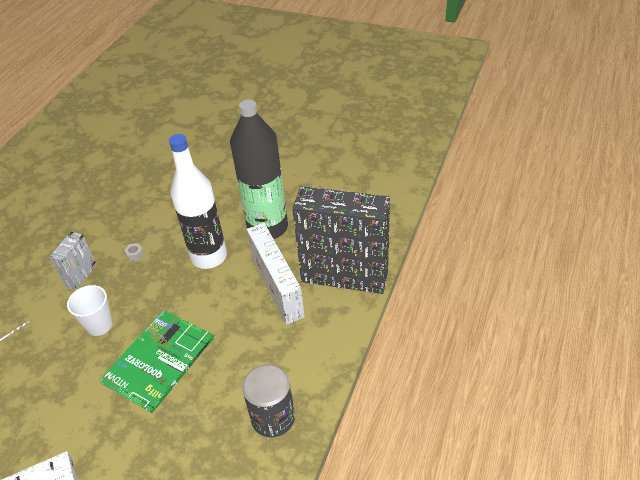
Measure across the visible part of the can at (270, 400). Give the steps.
Actual size ≈ 7.0 cm
Endpoints: (246, 405), (291, 396)
Size in pixels = √((291 − 246)² + (405 − 396)²) = 46 px
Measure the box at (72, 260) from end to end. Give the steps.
Actual size ≈ 7.7 cm
Endpoints: (56, 269), (90, 252)
Size in pixels = √((90 − 56)² + (269 − 252)²) = 38 px
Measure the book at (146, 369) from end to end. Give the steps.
Actual size ≈ 17.1 cm
Endpoints: (125, 396), (186, 322)
Size in pixels = √((186 − 125)² + (396 − 322)²) = 96 px
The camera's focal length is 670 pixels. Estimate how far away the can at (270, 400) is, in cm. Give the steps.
Distance from the camera = focal length × actual size ÷ size in pixels = 670 × 7.0 ÷ 46 = 102.0 cm
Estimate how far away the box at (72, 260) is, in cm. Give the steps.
Distance from the camera = focal length × actual size ÷ size in pixels = 670 × 7.7 ÷ 38 = 135.8 cm
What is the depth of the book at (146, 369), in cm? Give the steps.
Distance from the camera = focal length × actual size ÷ size in pixels = 670 × 17.1 ÷ 96 = 119.3 cm
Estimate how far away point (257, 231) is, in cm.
128.3
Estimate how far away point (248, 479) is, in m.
1.043
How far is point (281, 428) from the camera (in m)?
1.070
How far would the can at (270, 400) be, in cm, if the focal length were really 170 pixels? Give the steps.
Distance from the camera = focal length × actual size ÷ size in pixels = 170 × 7.0 ÷ 46 = 25.9 cm
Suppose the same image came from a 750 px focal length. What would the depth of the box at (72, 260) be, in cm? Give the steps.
Distance from the camera = focal length × actual size ÷ size in pixels = 750 × 7.7 ÷ 38 = 152.0 cm
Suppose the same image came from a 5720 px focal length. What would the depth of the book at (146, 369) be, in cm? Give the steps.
Distance from the camera = focal length × actual size ÷ size in pixels = 5720 × 17.1 ÷ 96 = 1018.9 cm
